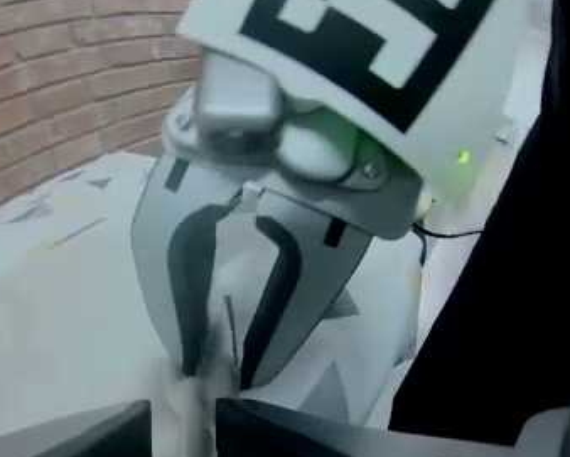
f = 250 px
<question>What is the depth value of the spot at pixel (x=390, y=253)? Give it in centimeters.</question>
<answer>25.4</answer>
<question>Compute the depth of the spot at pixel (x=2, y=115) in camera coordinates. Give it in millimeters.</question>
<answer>262</answer>
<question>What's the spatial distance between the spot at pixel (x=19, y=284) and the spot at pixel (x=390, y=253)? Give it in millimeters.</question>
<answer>373</answer>
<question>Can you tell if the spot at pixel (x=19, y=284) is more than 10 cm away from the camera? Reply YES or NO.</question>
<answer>YES</answer>
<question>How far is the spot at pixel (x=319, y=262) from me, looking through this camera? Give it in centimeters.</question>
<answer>12.5</answer>
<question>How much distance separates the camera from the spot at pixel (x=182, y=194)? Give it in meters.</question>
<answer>0.113</answer>
